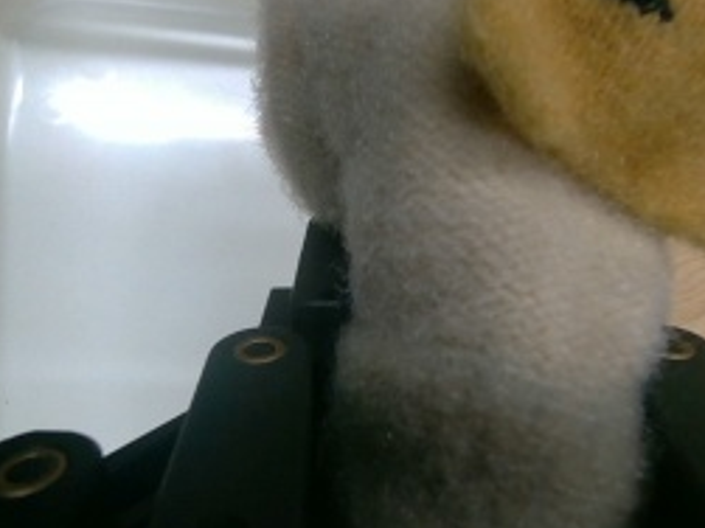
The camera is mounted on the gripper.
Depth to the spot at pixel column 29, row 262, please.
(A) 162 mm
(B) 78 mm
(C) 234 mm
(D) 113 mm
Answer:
(C)
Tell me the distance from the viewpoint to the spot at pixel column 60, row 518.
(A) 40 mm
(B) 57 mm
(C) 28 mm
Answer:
(B)
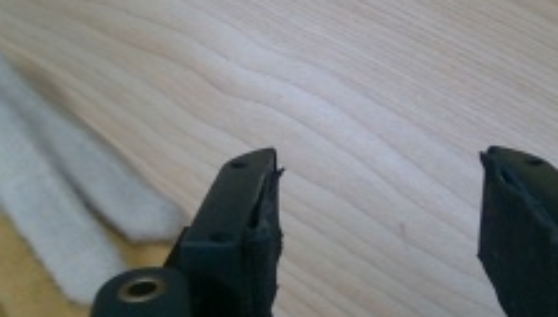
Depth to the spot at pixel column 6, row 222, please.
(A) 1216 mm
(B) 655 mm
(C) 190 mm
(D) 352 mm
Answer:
(C)
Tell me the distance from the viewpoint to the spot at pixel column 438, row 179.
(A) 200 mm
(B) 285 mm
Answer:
(A)
